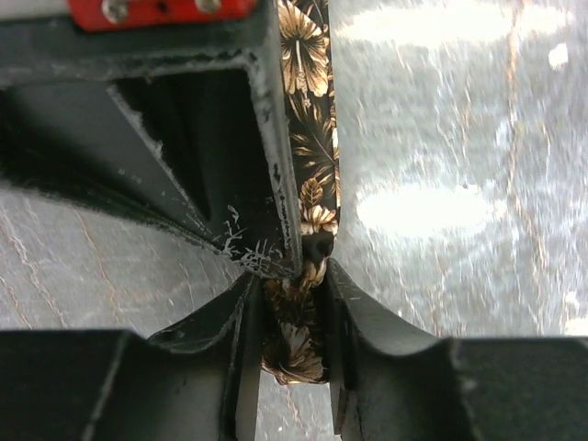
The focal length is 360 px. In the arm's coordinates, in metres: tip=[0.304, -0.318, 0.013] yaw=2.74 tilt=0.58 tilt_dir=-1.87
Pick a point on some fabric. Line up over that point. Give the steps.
Fabric: pixel (295, 342)
Spot straight below the gripper: (295, 266)
Gap right in the image ~ 0.002 m
Gap up in the image ~ -0.012 m
Image right, in the arm's axes = (cos(yaw), sin(yaw)) = (cos(2.74), sin(2.74)) = (-0.920, 0.391)
Image up, in the arm's axes = (-sin(yaw), cos(yaw)) = (-0.391, -0.920)
Move = gap right * image right + gap up * image up = 0.002 * (-0.920, 0.391) + (-0.012) * (-0.391, -0.920) = (0.003, 0.012) m
New position = tip + move = (0.304, -0.318) + (0.003, 0.012) = (0.307, -0.306) m
Distance to move = sqrt(0.003**2 + 0.012**2) = 0.012 m
Lined up before the move (within 0.02 m)? 0.012 < 0.02, so yes
